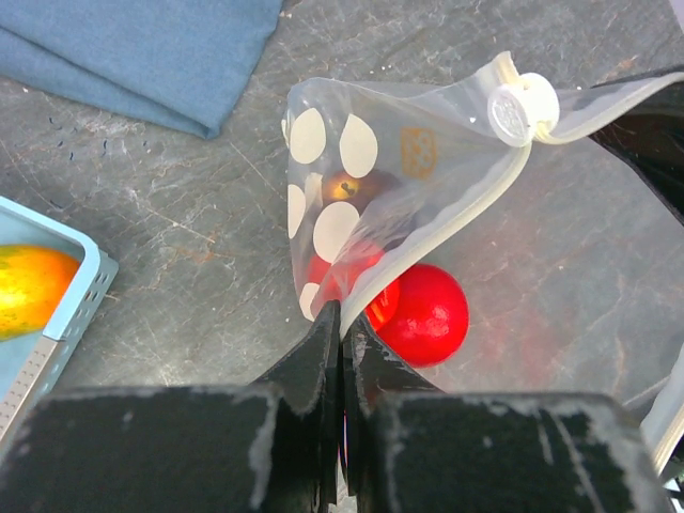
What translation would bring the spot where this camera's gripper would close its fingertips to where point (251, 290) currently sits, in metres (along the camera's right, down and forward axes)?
(-0.081, 0.010, 0.210)

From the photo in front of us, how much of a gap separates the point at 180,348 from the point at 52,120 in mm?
219

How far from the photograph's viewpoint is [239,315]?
1.162 ft

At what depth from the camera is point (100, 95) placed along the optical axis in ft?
1.131

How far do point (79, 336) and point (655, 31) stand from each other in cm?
69.1

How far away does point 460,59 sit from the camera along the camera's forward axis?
0.435m

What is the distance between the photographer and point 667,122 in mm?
121

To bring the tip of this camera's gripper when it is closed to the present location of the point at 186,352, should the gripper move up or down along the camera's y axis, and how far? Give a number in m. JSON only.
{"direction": "down", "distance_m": 0.060}

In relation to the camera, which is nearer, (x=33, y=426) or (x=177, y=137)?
(x=33, y=426)

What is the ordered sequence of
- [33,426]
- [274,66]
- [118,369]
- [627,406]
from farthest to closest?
[627,406] → [274,66] → [118,369] → [33,426]

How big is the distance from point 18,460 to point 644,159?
0.176m

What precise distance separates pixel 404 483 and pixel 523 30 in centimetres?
53.8

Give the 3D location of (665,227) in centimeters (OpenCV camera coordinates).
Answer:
(35.4, -3.2, 46.1)

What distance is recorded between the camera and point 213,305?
351 millimetres

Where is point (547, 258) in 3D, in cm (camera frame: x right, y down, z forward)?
(20.3, 0.2, 42.4)

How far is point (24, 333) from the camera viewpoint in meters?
0.291

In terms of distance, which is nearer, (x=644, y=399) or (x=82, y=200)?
(x=82, y=200)

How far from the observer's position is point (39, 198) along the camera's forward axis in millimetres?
334

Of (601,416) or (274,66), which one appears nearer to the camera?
(601,416)

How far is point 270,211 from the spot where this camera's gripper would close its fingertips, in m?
0.240

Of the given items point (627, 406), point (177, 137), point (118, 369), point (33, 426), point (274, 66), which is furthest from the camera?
point (627, 406)

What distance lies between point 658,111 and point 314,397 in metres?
0.127

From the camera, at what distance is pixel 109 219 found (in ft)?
1.125

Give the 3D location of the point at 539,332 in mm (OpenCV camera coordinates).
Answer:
(189, 76, 410)

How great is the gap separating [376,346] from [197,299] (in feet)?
0.929

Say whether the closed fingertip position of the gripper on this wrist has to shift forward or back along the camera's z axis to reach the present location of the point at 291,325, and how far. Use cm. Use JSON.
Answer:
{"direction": "forward", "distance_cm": 21.3}

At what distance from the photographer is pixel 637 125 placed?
0.131 meters
